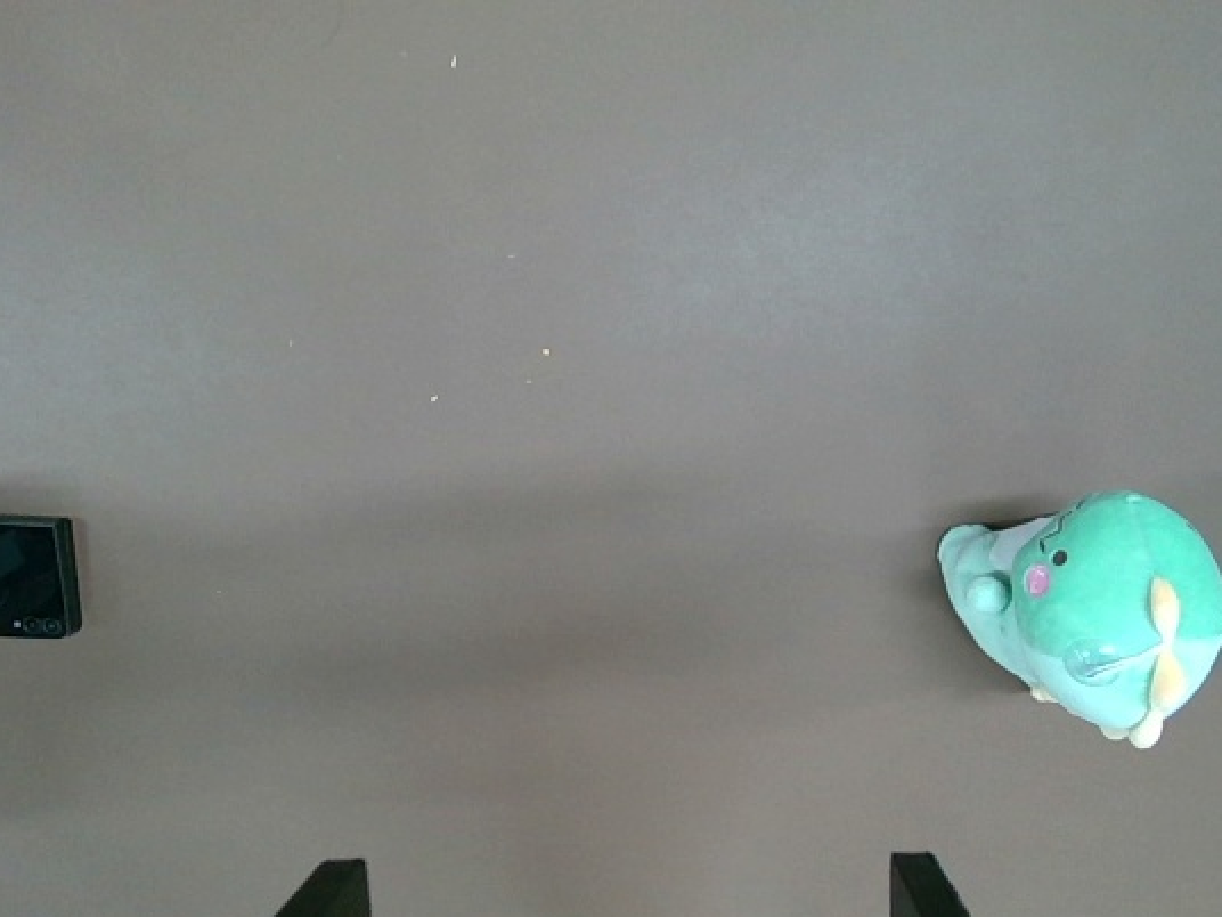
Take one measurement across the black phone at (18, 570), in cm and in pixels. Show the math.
True span ≈ 8.5 cm
Edges: (18, 516), (18, 637)
Span in the image = 637 - 516 = 121 px
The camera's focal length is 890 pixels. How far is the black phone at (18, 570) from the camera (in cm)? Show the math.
Distance from the camera = focal length × true span / span in the image = 890 × 8.5 / 121 = 62.5 cm
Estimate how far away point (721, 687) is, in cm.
62.1
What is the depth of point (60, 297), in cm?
56.5
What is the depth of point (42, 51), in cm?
53.3
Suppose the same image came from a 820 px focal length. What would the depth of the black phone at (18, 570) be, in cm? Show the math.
Distance from the camera = focal length × true span / span in the image = 820 × 8.5 / 121 = 57.6 cm
